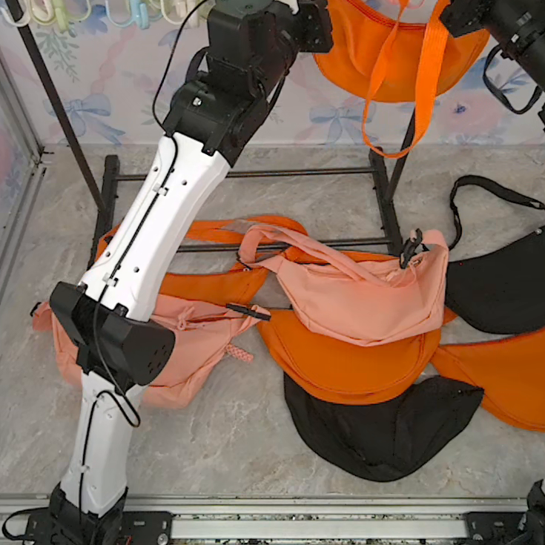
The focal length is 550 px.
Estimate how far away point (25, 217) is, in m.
1.144
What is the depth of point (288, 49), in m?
0.605
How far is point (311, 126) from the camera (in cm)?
123.6
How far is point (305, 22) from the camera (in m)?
0.629
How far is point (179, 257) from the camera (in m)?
1.065
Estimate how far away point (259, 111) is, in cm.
55.0
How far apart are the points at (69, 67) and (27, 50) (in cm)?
32.4
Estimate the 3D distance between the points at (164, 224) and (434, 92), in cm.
36.4
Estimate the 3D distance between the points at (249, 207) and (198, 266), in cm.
17.1
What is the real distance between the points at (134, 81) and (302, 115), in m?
0.361
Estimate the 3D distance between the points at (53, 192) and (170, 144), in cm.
71.8
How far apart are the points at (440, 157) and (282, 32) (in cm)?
72.8
